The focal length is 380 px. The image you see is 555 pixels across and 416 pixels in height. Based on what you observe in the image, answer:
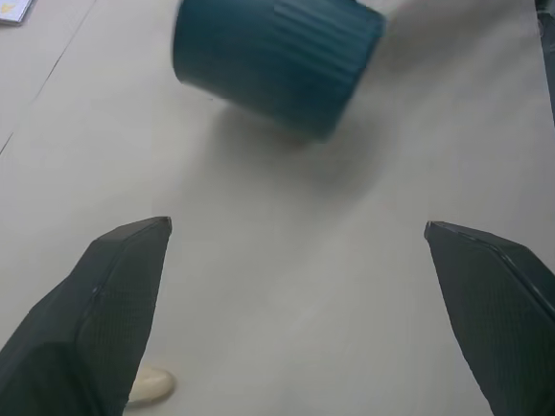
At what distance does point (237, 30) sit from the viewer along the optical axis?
185mm

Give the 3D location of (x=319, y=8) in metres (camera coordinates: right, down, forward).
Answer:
(0.021, -0.098, 0.184)

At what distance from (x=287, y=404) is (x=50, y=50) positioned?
1.235 feet

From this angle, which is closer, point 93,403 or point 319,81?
point 93,403

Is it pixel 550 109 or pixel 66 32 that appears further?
pixel 66 32

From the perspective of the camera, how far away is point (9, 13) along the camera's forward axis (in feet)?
1.254

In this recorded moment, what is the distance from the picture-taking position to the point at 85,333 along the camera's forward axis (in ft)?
0.189

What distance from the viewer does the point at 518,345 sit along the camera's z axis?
0.216ft

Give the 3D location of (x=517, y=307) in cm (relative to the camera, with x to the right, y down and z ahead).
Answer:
(4.2, 1.8, 6.7)

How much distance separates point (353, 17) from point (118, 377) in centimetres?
18.5

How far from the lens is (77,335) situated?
0.056 m

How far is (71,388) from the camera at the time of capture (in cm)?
5.7

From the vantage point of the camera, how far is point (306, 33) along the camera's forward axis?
0.183 metres

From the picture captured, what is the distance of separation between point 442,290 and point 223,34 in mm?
158

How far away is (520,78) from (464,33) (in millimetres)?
57

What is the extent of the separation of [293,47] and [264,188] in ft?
0.301

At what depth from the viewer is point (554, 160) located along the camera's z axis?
230 millimetres

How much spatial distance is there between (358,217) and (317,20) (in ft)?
0.361

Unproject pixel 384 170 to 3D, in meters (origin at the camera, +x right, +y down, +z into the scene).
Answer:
(0.068, -0.024, 0.240)

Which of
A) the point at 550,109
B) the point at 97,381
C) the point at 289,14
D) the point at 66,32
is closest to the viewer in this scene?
the point at 97,381

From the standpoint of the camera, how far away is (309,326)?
0.200 meters

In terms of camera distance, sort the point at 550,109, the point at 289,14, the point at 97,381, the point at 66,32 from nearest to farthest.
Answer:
the point at 97,381 → the point at 289,14 → the point at 550,109 → the point at 66,32
